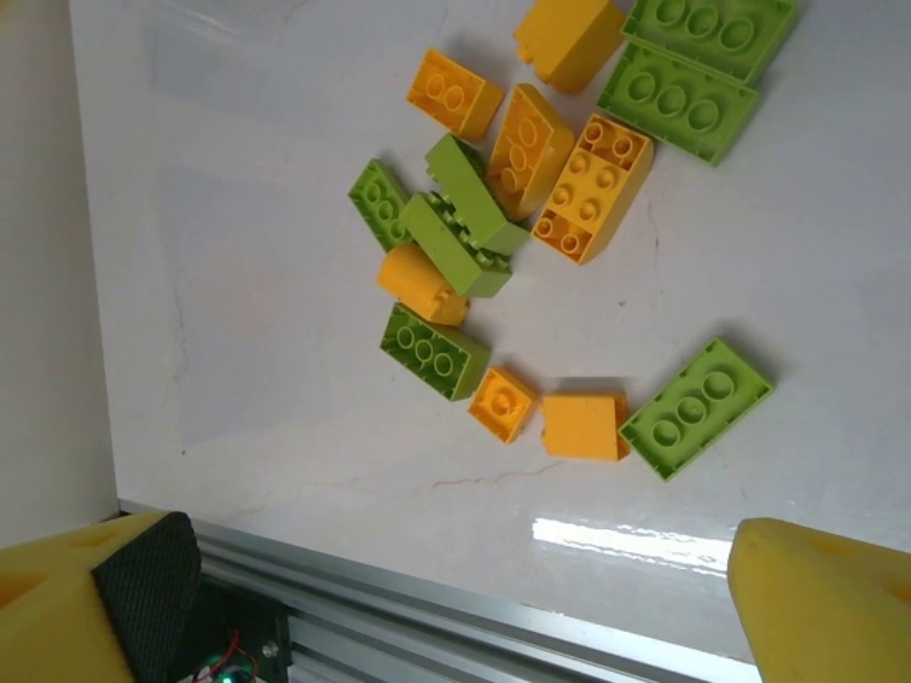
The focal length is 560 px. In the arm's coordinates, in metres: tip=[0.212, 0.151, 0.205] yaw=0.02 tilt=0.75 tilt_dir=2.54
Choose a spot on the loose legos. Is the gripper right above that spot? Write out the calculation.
Loose legos: at (518, 160)
Going straight down, the gripper lands at: (719, 399)
Gap right in the picture ≈ -0.094 m
Gap up in the picture ≈ 0.114 m
Picture right, in the arm's axes = (cos(yaw), sin(yaw)) = (cos(0.02), sin(0.02)) = (1.000, 0.020)
Picture up, in the arm's axes = (-sin(yaw), cos(yaw)) = (-0.020, 1.000)
Move = gap right · picture right + gap up · picture up = -0.094 · (1.000, 0.020) + 0.114 · (-0.020, 1.000) = (-0.096, 0.112) m
Target = tip + move = (0.212, 0.151) + (-0.096, 0.112) = (0.116, 0.263) m
Length of the move = √((-0.096)² + 0.112²) = 0.148 m
Lined up (within 0.02 m)? 0.148 ≥ 0.02, so no
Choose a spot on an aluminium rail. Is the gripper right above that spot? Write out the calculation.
Aluminium rail: at (427, 619)
Going straight down, the gripper lands at: (719, 399)
Gap right in the picture ≈ -0.180 m
Gap up in the picture ≈ -0.170 m
Picture right, in the arm's axes = (cos(yaw), sin(yaw)) = (cos(0.02), sin(0.02)) = (1.000, 0.020)
Picture up, in the arm's axes = (-sin(yaw), cos(yaw)) = (-0.020, 1.000)
Move = gap right · picture right + gap up · picture up = -0.180 · (1.000, 0.020) + (-0.170) · (-0.020, 1.000) = (-0.177, -0.174) m
Target = tip + move = (0.212, 0.151) + (-0.177, -0.174) = (0.035, -0.023) m
Length of the move = √((-0.177)² + (-0.174)²) = 0.248 m
Lined up (within 0.02 m)? 0.248 ≥ 0.02, so no
